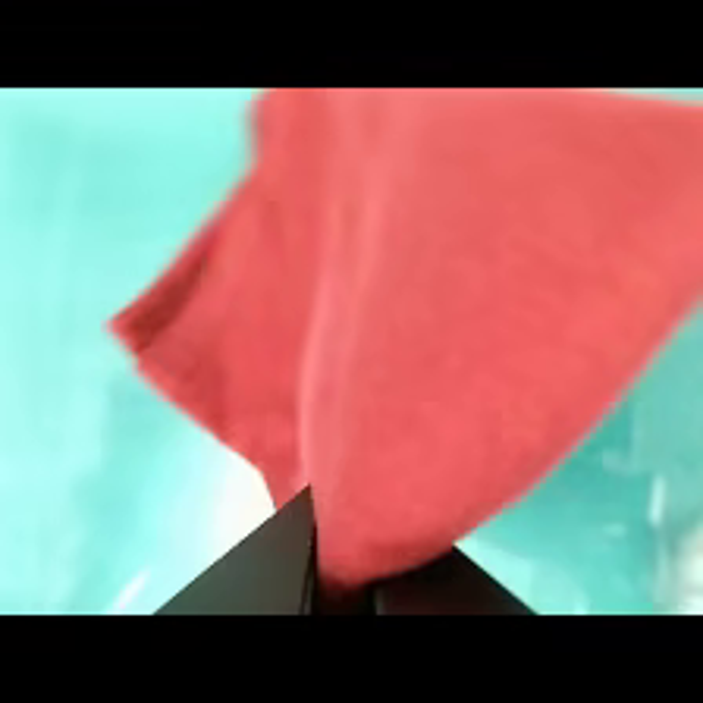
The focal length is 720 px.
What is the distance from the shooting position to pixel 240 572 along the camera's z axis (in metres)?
0.118

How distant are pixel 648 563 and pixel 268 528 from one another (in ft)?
0.893

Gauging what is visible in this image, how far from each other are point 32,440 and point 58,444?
17mm

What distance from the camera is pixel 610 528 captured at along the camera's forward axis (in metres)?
0.348

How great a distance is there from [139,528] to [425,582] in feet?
1.067

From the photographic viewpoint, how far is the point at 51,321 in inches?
17.22

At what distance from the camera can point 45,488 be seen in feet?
1.420

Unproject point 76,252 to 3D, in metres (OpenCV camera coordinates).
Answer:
(-0.139, -0.084, 0.437)

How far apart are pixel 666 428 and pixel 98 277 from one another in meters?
0.320

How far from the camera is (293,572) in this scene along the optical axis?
122 millimetres

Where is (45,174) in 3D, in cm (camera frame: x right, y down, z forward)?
(-16.2, -13.5, 44.9)

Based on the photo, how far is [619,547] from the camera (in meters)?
0.347

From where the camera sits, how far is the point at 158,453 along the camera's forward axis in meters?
0.413

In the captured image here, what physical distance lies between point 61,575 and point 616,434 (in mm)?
317

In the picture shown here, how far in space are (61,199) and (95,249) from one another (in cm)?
4.2

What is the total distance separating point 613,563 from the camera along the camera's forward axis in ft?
1.141

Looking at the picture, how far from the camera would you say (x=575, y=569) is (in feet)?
1.159

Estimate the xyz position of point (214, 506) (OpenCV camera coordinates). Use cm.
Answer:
(-5.0, 6.5, 40.1)
